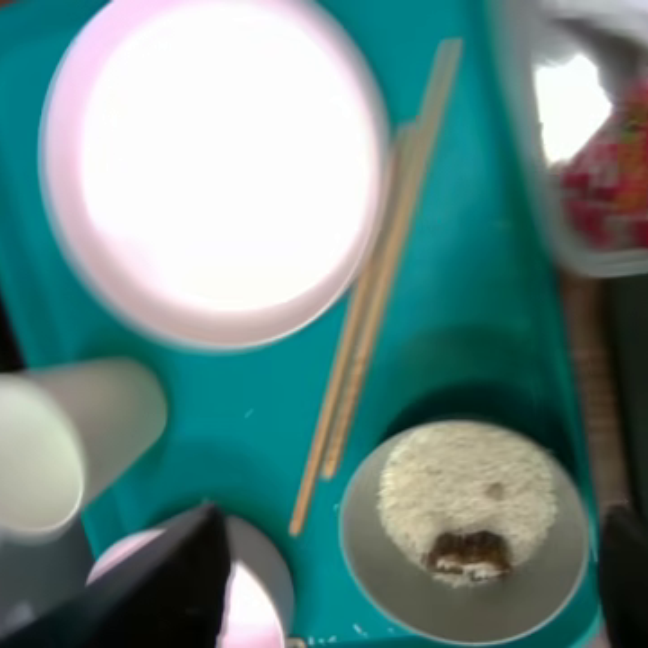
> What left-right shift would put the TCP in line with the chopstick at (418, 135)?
right 0.2 cm
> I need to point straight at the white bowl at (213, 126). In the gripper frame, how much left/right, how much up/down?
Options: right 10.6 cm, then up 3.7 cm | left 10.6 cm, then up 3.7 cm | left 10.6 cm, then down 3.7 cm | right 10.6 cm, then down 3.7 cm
left 10.6 cm, then up 3.7 cm
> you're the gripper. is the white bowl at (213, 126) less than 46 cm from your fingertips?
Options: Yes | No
Yes
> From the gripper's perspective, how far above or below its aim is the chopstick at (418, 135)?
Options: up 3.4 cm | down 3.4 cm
up 3.4 cm
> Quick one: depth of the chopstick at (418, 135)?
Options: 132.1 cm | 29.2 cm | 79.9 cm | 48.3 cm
29.2 cm
